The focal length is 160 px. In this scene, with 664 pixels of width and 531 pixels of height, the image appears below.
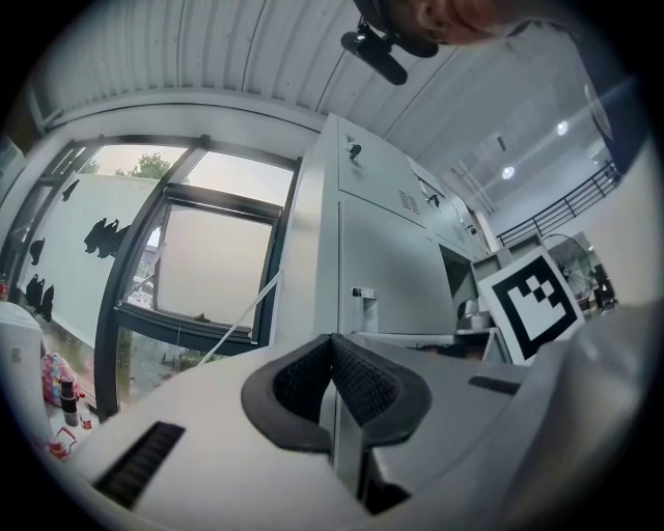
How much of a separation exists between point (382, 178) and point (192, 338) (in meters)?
1.007

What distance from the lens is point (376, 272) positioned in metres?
0.225

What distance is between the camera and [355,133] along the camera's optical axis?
43.0 cm

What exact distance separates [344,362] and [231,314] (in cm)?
99.1

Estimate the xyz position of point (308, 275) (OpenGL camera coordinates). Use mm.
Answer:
(-29, -21, -209)

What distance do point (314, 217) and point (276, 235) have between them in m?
0.784

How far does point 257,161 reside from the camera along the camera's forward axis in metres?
1.235

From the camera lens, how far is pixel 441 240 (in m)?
0.373

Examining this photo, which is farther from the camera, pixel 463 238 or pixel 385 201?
pixel 463 238

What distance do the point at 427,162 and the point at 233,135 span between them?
195.0cm

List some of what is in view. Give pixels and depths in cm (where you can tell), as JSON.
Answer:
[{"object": "lockers", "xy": [384, 240], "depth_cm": 26.2}, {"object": "window", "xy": [213, 259]}]

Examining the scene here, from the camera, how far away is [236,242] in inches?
37.07

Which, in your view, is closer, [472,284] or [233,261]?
[472,284]

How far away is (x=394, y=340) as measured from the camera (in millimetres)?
107

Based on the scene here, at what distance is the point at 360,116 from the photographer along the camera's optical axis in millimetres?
1164

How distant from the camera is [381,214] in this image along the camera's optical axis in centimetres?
28.9

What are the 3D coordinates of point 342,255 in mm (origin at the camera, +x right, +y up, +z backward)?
(17, 6, -212)

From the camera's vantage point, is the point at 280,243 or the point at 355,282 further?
the point at 280,243
